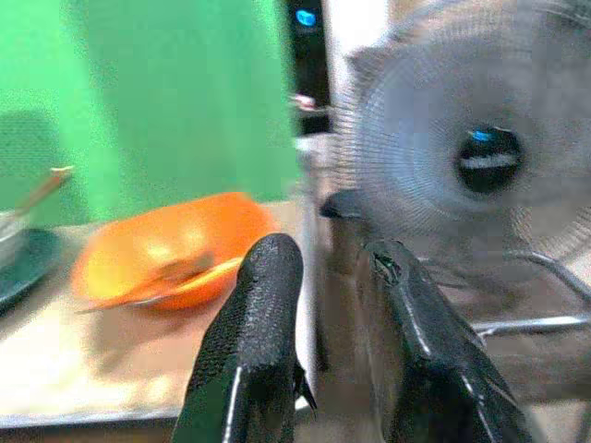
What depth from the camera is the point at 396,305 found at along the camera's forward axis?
69 mm

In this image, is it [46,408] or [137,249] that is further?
[137,249]

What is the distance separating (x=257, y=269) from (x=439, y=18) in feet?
1.775

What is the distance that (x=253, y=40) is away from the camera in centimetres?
43.0

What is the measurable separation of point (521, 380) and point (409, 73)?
498 millimetres

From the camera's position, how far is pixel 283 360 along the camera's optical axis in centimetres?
6.2

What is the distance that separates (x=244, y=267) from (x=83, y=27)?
500 millimetres

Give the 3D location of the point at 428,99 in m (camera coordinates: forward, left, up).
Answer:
(0.529, -0.187, 0.176)

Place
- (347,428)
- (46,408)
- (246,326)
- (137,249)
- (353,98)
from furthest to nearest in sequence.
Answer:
(347,428) > (353,98) > (137,249) > (46,408) > (246,326)

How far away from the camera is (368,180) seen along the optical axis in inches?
23.76

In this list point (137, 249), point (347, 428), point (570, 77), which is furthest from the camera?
point (347, 428)

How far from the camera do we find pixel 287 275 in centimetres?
8.0

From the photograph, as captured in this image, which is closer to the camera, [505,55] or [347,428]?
[505,55]

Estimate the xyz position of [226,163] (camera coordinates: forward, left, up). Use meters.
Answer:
(0.500, 0.094, 0.079)

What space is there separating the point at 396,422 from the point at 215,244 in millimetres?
352

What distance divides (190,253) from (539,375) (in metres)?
0.549

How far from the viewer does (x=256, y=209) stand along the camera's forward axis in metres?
0.383

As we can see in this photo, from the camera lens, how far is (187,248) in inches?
16.09

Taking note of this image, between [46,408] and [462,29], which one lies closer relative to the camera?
[46,408]

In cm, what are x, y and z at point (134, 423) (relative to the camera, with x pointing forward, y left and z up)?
(24.4, 10.6, -13.1)

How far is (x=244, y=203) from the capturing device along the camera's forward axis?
1.315ft

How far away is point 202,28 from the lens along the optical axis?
431mm

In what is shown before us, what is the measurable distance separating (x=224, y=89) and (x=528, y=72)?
0.390 meters
